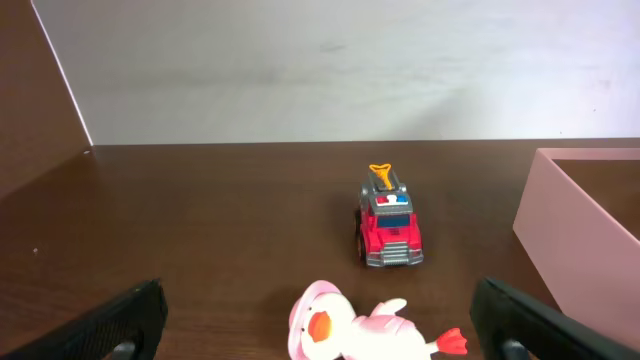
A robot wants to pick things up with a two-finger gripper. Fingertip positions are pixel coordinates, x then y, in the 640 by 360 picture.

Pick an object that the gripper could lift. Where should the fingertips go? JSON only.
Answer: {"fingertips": [[354, 215], [422, 211]]}

